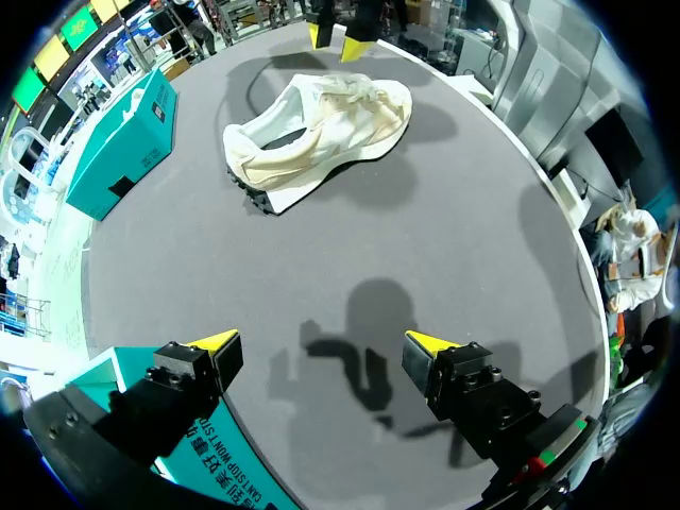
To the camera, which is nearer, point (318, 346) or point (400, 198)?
point (318, 346)

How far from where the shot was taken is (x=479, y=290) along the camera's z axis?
23.0cm

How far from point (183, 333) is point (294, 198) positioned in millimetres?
246

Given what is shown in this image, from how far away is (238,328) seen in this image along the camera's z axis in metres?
0.248

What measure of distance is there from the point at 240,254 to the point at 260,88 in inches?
15.29

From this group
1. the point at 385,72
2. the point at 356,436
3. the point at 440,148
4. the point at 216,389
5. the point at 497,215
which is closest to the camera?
the point at 216,389

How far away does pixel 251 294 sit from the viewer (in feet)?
0.847

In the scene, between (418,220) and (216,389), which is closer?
(216,389)

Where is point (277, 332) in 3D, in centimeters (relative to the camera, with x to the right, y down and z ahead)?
(-6.2, 9.1, 24.3)

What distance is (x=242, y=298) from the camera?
0.258 metres

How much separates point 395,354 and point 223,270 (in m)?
0.235

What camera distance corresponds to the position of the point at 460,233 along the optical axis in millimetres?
252

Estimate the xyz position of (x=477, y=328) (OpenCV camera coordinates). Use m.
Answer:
(0.175, 0.091, 0.217)

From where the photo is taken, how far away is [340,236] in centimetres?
26.7

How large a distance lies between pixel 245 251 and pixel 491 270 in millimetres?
317

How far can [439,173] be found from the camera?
0.914ft

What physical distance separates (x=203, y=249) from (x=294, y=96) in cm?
24.0

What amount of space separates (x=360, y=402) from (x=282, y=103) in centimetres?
36.4

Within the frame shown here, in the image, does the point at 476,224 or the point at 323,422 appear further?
the point at 476,224

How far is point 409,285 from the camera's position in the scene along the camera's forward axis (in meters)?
0.242

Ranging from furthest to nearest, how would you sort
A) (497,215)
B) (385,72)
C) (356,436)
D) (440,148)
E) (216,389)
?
(385,72), (440,148), (497,215), (356,436), (216,389)

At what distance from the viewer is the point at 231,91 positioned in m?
0.402

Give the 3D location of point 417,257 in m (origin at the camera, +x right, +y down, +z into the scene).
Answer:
(0.100, 0.005, 0.250)
